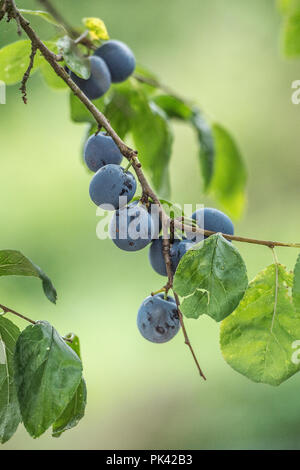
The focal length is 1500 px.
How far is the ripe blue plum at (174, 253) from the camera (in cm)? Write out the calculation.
Edge pixels: (149, 247), (191, 247)
Physical span: about 2.0 cm
Apparent span = 191 - 149 = 42 px
Distance from the camera = focal length * physical span / apparent span = 1500 * 2.0 / 42 = 71.4 cm
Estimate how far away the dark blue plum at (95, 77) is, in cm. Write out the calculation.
Edge pixels: (88, 58), (109, 88)
Physical span: about 1.9 cm
Apparent span = sqrt((109 - 88)^2 + (88 - 58)^2) = 37 px
Distance from the camera = focal length * physical span / apparent span = 1500 * 1.9 / 37 = 77.0 cm
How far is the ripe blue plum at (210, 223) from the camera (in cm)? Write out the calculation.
Edge pixels: (191, 216), (233, 224)
Physical span: about 2.0 cm
Apparent span = sqrt((233 - 191)^2 + (224 - 216)^2) = 43 px
Distance from the camera = focal length * physical span / apparent span = 1500 * 2.0 / 43 = 69.8 cm
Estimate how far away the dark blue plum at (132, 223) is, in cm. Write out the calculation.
Edge pixels: (131, 202), (131, 251)
Physical span: about 2.2 cm
Apparent span = 251 - 202 = 49 px
Distance from the camera = focal length * physical span / apparent span = 1500 * 2.2 / 49 = 67.3 cm
